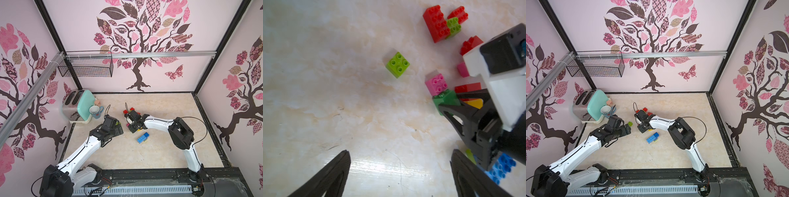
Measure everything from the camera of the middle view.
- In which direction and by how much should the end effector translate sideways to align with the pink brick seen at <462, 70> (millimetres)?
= 142 right
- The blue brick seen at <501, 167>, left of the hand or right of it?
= right
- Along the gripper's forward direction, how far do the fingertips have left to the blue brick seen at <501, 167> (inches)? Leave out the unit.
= 2.1
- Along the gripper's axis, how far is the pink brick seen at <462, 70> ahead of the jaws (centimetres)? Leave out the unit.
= 18.0
